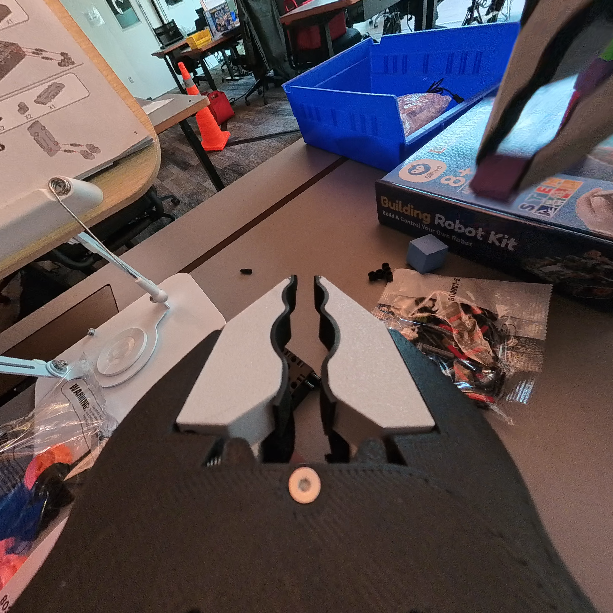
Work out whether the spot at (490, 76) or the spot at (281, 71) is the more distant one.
Between the spot at (490, 76) and the spot at (281, 71), the greater distance from the camera belongs to the spot at (281, 71).
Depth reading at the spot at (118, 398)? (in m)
The spot at (118, 398) has a depth from the camera of 0.27 m.
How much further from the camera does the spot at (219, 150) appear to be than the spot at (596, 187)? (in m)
Along the optical axis, the spot at (219, 150) lies beyond the spot at (596, 187) by 2.65 m.
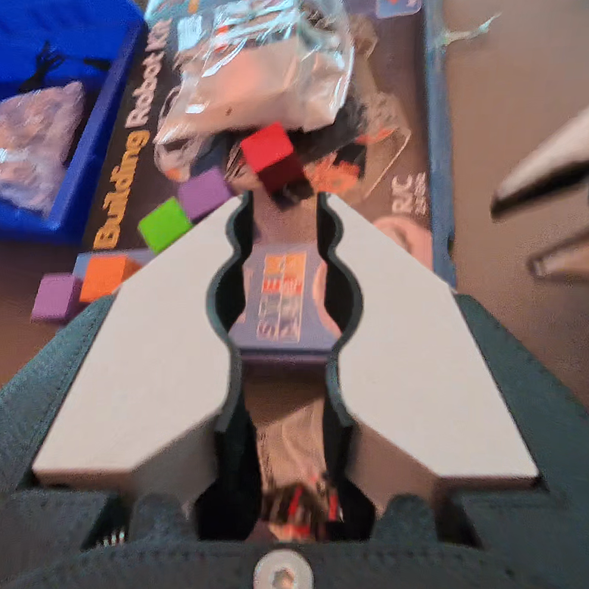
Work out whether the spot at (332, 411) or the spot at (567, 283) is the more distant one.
Between the spot at (332, 411) and the spot at (567, 283), the greater distance from the camera belongs to the spot at (567, 283).
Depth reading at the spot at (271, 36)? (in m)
The spot at (271, 36) has a depth from the camera of 0.27 m.
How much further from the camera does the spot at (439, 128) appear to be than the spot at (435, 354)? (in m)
Along the optical axis, the spot at (439, 128) lies beyond the spot at (435, 354) by 0.20 m.
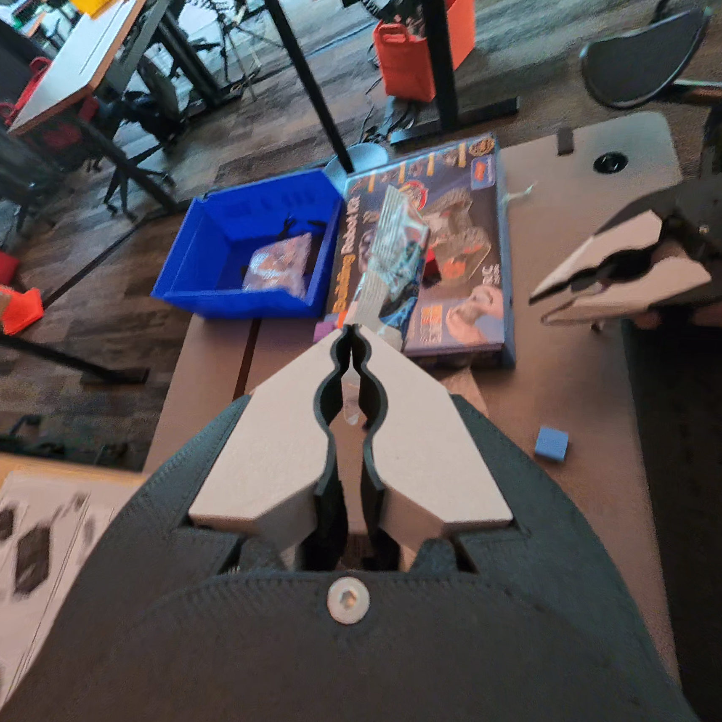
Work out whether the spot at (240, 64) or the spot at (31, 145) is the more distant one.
Between the spot at (240, 64) and the spot at (31, 145), the greater distance from the camera belongs to the spot at (240, 64).
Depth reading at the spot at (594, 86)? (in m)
The spot at (594, 86) has a depth from the camera of 0.40 m.
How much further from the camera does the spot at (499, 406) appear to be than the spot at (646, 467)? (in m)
Along the optical axis, the spot at (499, 406) lies beyond the spot at (646, 467) by 0.07 m.
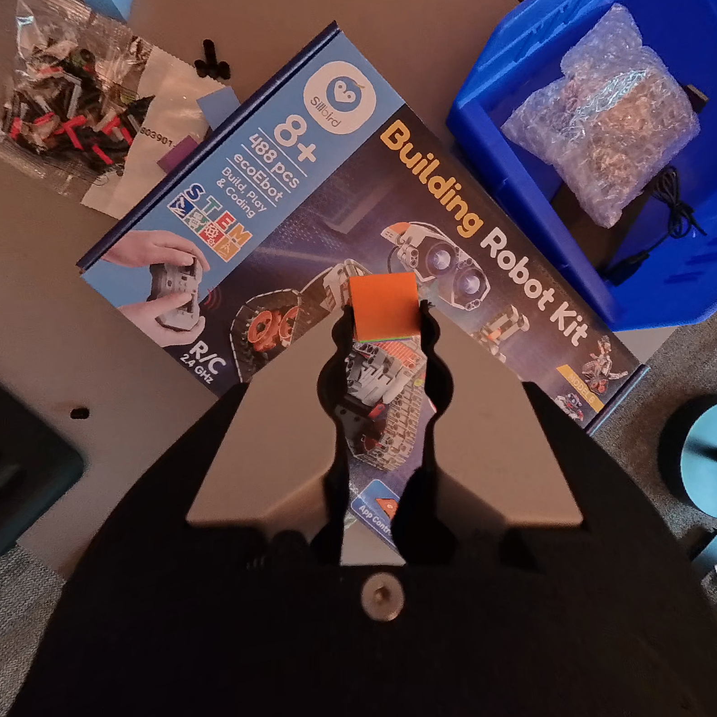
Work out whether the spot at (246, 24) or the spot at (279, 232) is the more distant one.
Between the spot at (246, 24) and the spot at (279, 232), the greater distance from the camera belongs to the spot at (246, 24).
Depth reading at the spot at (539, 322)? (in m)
The spot at (539, 322) has a depth from the camera of 0.25 m.
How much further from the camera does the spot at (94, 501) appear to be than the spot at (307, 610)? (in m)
Along the optical axis, the spot at (94, 501) lies beyond the spot at (307, 610) by 0.25 m.
